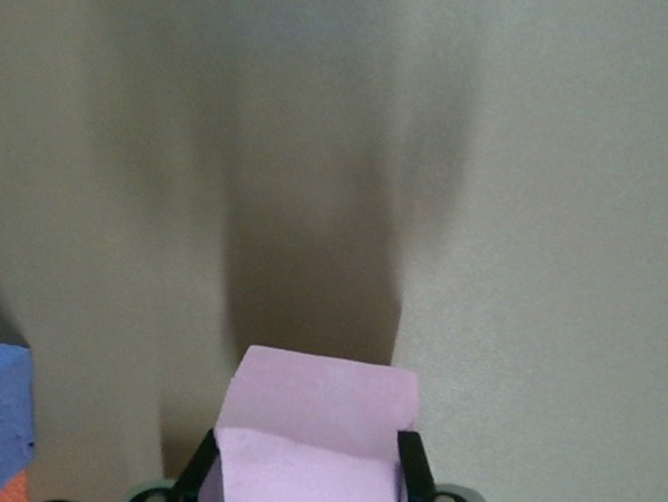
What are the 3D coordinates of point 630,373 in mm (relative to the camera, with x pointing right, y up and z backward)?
(126, -52, -212)

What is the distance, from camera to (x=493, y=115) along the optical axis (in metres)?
0.19

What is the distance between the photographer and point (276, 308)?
0.22 metres

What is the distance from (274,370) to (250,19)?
0.13m

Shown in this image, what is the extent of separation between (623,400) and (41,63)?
27.5cm

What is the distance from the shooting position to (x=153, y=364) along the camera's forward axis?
233 millimetres

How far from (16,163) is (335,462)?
0.18 meters

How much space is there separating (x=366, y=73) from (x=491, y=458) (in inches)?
6.87

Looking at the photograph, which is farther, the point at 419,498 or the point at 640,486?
the point at 640,486

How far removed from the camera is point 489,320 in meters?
0.21

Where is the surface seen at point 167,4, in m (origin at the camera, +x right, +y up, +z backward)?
(-0.061, 0.090, -0.195)

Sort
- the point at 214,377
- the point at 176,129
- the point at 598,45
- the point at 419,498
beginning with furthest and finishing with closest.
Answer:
1. the point at 214,377
2. the point at 176,129
3. the point at 598,45
4. the point at 419,498

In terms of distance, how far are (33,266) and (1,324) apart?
35mm

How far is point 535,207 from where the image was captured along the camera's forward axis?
0.20 metres

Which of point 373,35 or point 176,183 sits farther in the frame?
point 176,183

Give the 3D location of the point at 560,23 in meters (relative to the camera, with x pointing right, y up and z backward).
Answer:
(0.080, 0.080, -0.183)

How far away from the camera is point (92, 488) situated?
0.25 m

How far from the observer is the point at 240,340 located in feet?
0.74

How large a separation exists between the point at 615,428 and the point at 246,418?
0.564 feet

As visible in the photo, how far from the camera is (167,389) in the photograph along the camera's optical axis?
0.773ft

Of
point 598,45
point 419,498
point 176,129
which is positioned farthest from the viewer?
point 176,129

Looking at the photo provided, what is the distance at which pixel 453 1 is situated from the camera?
0.607 feet

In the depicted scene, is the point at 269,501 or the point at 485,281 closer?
the point at 269,501
